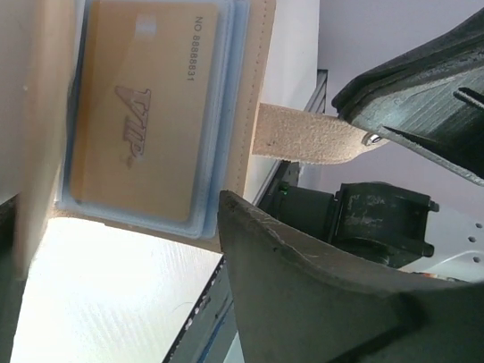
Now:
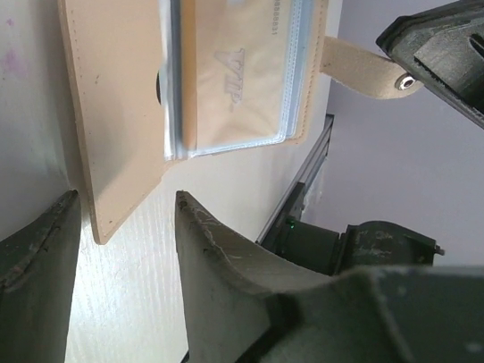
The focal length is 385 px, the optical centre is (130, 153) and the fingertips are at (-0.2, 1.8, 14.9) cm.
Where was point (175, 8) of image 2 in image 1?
[83, 28]
